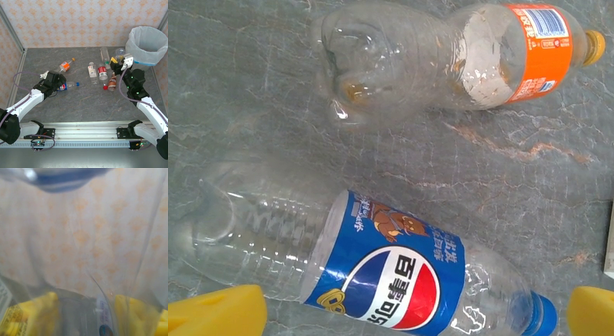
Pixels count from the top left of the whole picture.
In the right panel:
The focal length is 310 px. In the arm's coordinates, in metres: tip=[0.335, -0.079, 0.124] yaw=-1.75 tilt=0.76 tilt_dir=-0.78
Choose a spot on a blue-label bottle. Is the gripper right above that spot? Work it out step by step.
Blue-label bottle: pixel (392, 272)
Spot straight below the gripper: (359, 278)
Error right in the image ≈ 0.017 m
Error up in the image ≈ 0.002 m
Image right, in the arm's axes = (cos(yaw), sin(yaw)) = (cos(-1.75), sin(-1.75)) = (-0.178, -0.984)
Image up, in the arm's axes = (-sin(yaw), cos(yaw)) = (0.984, -0.178)
Move = error right × image right + error up × image up = 0.017 × (-0.178, -0.984) + 0.002 × (0.984, -0.178) = (-0.001, -0.017) m
New position = tip + move = (0.335, -0.079) + (-0.001, -0.017) = (0.334, -0.096) m
Length of the move = √((-0.001)² + (-0.017)²) = 0.017 m
Lined up (within 0.02 m)? 0.017 < 0.02, so yes
